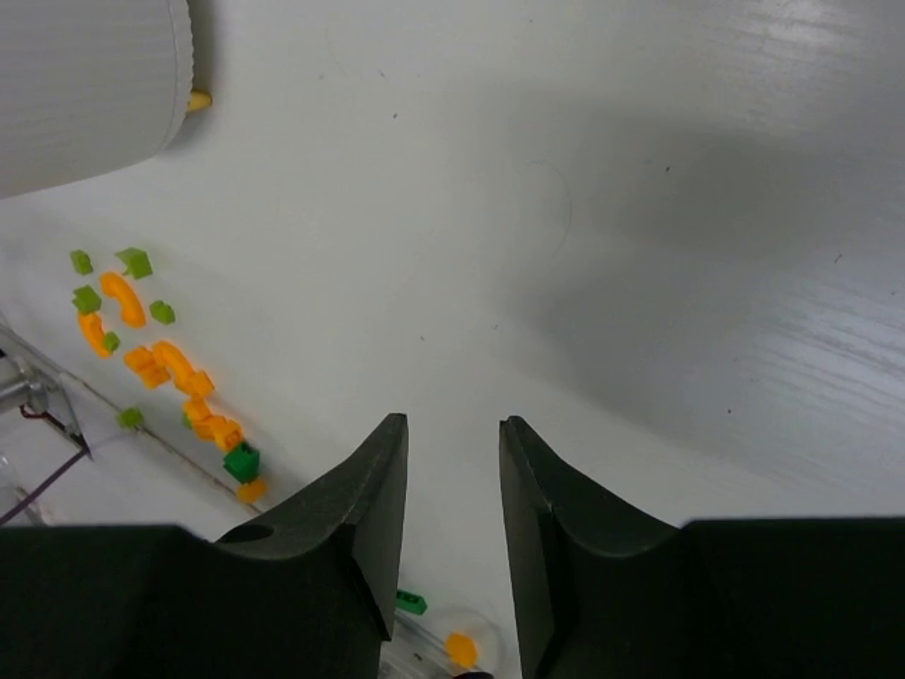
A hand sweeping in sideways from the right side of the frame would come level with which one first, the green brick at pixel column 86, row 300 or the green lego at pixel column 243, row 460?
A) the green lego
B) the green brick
A
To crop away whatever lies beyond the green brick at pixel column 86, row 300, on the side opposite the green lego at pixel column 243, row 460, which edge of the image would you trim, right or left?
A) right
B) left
B
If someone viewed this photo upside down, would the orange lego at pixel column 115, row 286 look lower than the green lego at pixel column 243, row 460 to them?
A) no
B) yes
B
